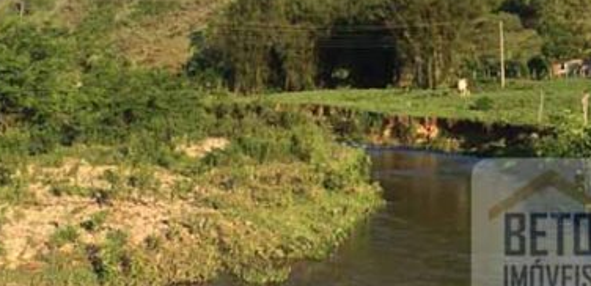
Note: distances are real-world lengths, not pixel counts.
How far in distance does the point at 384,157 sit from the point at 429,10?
75.0ft

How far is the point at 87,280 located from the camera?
15.4m

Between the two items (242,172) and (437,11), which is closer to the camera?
(242,172)

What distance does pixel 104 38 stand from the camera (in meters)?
77.7

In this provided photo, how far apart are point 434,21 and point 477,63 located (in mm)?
3963

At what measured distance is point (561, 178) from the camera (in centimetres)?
2477

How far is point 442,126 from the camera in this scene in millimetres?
39478

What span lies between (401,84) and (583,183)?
3540cm

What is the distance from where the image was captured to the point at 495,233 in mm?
21102

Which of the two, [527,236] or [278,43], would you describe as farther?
[278,43]

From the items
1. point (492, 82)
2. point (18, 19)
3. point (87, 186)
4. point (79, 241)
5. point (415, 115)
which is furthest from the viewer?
point (492, 82)

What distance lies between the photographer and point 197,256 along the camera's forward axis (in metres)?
17.3

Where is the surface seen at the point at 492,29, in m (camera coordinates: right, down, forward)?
(11.18, -6.46, 62.48)

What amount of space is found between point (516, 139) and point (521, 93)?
1228 centimetres

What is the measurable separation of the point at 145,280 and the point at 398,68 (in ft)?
145

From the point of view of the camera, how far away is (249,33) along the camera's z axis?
202 feet

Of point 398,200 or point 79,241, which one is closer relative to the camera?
point 79,241

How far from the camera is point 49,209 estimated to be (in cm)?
1982

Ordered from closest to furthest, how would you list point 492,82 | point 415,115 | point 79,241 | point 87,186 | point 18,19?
point 79,241 → point 87,186 → point 18,19 → point 415,115 → point 492,82

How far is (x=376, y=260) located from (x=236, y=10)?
4622cm

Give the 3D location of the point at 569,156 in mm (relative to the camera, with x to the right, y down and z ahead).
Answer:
(6345, 307, 25613)

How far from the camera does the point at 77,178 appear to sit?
23.3m

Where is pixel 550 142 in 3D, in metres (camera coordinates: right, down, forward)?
(6.39, -0.02, 27.71)
